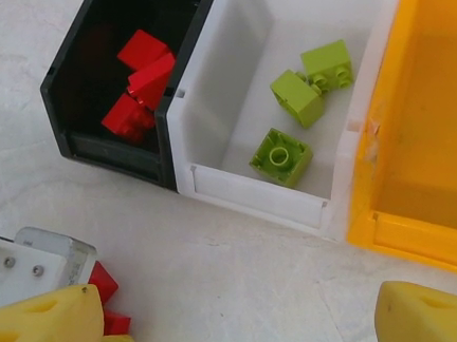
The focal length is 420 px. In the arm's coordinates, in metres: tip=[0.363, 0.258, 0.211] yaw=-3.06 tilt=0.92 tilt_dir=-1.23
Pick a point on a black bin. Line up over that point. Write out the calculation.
Black bin: at (72, 80)
Going straight down, the gripper lands at: (337, 323)
Error right in the image ~ -0.182 m
Error up in the image ~ 0.180 m
Image right, in the arm's axes = (cos(yaw), sin(yaw)) = (cos(-3.06), sin(-3.06)) = (-0.997, -0.082)
Image up, in the arm's axes = (-sin(yaw), cos(yaw)) = (0.082, -0.997)
Move = error right * image right + error up * image up = -0.182 * (-0.997, -0.082) + 0.180 * (0.082, -0.997) = (0.196, -0.165) m
New position = tip + move = (0.363, 0.258) + (0.196, -0.165) = (0.559, 0.093) m
Length of the move = sqrt(0.196**2 + (-0.165)**2) = 0.256 m
Lined up already (within 0.02 m)? 0.256 >= 0.02, so no
